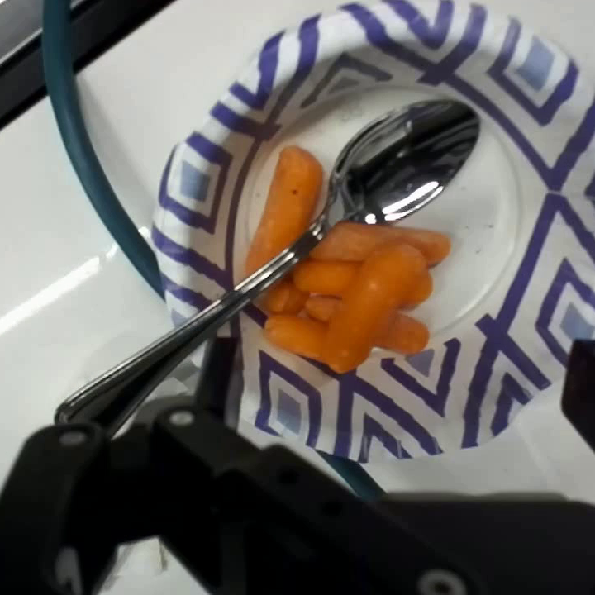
(1) In an unaltered print of this photo, which half, left or right, should you tell a friend to check for the carrot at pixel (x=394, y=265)?
Solution: right
(2) Viewed in portrait after an anticlockwise quarter-turn, does the carrot lie toward the bottom or top?
Solution: top
